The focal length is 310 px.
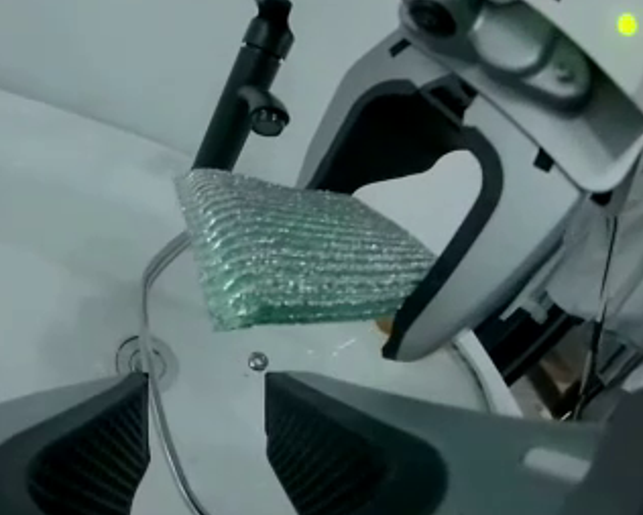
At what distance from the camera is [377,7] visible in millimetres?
323

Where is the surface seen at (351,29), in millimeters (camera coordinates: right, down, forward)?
(54, -271, 330)

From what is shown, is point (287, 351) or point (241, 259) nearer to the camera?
point (241, 259)

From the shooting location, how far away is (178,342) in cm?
28.0

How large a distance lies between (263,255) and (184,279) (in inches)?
8.85

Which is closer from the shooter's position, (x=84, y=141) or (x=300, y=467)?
(x=300, y=467)

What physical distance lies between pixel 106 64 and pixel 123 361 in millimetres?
343

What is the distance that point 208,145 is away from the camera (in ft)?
0.870

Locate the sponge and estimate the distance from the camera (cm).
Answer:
(300,251), 10.7 cm

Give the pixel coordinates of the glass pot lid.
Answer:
(214, 469)

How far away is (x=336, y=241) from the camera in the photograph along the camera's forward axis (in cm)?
12.4

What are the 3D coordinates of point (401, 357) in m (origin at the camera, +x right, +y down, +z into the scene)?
(0.034, 0.041, 0.132)

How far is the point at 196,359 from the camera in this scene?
0.285 m

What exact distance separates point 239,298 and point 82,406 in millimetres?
50

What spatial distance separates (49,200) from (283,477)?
11.31 inches

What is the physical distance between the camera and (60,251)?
0.734ft

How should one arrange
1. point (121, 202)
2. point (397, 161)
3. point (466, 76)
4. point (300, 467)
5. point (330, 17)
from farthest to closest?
point (330, 17), point (121, 202), point (397, 161), point (466, 76), point (300, 467)

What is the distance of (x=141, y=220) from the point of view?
24.3cm

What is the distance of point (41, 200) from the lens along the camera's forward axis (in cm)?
19.9
